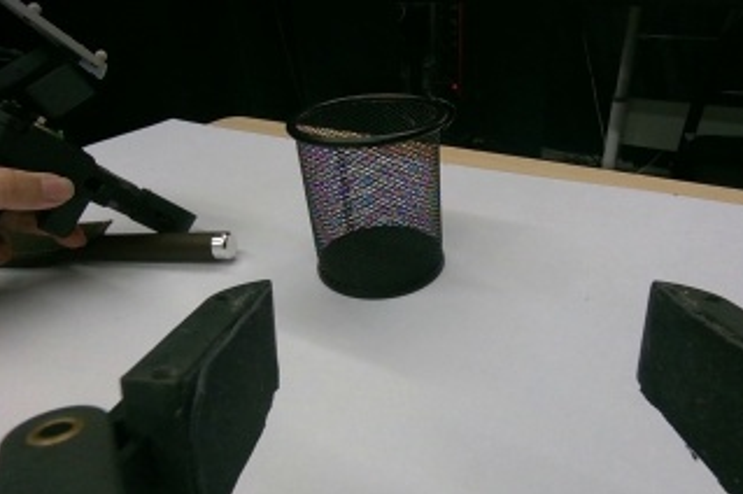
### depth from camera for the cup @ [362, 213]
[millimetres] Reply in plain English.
From the lens, the cup @ [362, 213] is about 274 mm away.

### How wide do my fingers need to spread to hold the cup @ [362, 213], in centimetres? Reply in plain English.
From the image, the width of the cup @ [362, 213] is estimated at 7.5 cm.

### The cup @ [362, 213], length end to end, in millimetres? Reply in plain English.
Taking its longest dimension, the cup @ [362, 213] measures about 125 mm.

